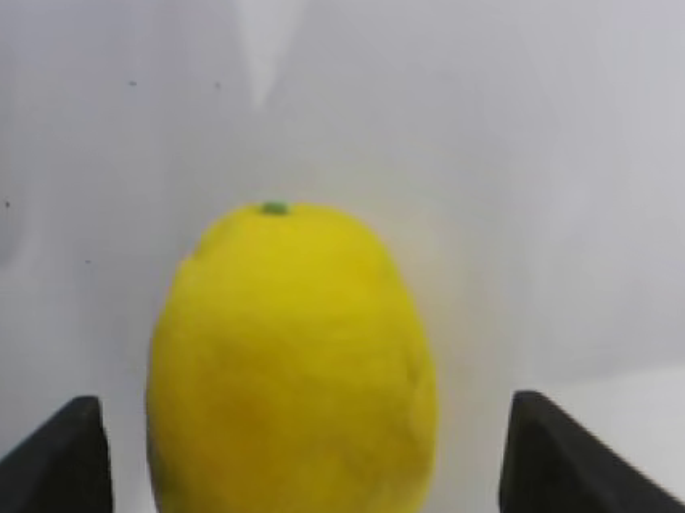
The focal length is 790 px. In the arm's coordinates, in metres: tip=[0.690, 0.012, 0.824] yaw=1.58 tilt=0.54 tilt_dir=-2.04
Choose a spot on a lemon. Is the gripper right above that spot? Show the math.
Lemon: pixel (291, 388)
Where the gripper would land: (299, 447)
Error right in the picture ≈ 0.001 m
Error up in the picture ≈ 0.012 m
Picture right, in the arm's axes = (cos(yaw), sin(yaw)) = (cos(1.58), sin(1.58)) = (-0.009, 1.000)
Picture up, in the arm's axes = (-sin(yaw), cos(yaw)) = (-1.000, -0.009)
Move = error right × picture right + error up × picture up = 0.001 × (-0.009, 1.000) + 0.012 × (-1.000, -0.009) = (-0.012, 0.001) m
Target = tip + move = (0.690, 0.012) + (-0.012, 0.001) = (0.678, 0.013) m
Distance to move = √((-0.012)² + 0.001²) = 0.012 m
Lined up (within 0.02 m)? 0.012 < 0.02, so yes
